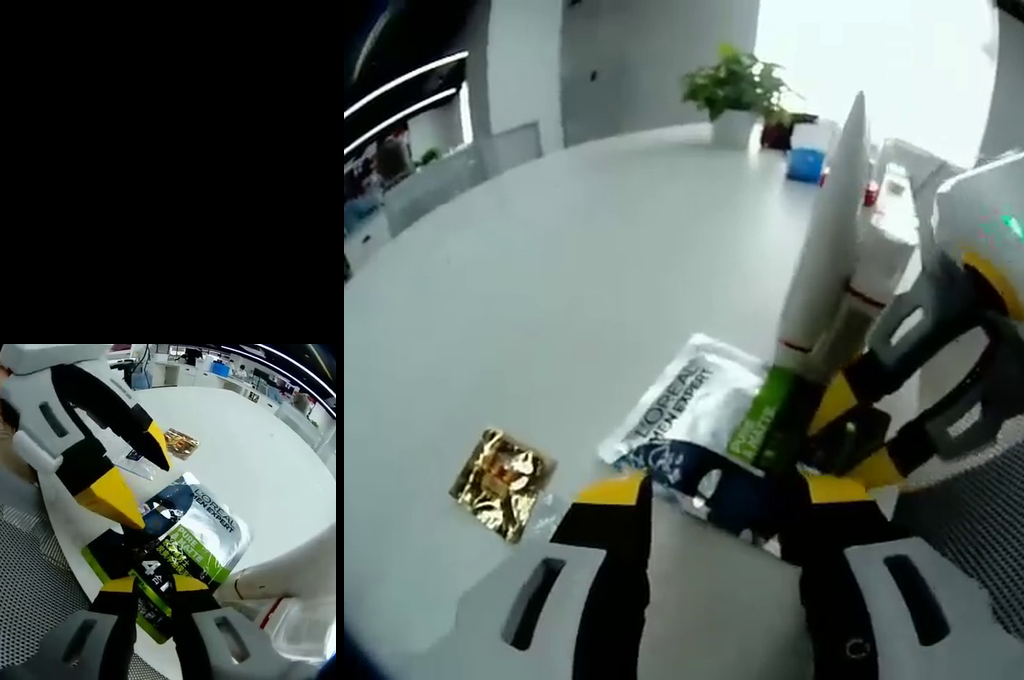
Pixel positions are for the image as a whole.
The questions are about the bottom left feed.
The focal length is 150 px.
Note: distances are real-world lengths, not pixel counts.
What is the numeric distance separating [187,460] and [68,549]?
19.1 centimetres

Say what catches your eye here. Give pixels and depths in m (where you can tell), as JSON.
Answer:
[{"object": "small clear packet", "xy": [134, 463]}, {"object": "gold sachet", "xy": [180, 443], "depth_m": 0.227}]

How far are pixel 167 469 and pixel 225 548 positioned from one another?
0.10 metres

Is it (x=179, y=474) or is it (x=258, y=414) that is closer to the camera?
(x=179, y=474)

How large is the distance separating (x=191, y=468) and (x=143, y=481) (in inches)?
2.78

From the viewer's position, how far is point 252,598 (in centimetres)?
7.1

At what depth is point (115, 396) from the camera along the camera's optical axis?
7.8 centimetres

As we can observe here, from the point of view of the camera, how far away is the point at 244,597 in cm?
7.9

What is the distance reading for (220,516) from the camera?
6.43 inches

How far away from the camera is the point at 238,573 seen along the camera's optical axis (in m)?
0.11

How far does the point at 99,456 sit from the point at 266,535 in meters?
0.20

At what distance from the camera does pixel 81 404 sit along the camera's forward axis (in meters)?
0.08

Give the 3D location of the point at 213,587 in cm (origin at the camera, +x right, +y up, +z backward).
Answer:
(4.4, -7.0, -12.0)

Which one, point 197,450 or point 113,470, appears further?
point 197,450

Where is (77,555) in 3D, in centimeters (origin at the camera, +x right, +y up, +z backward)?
(-8.8, -4.3, -12.1)

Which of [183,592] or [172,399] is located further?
[172,399]

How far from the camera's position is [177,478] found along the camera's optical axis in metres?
0.18

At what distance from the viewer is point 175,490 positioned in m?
0.17
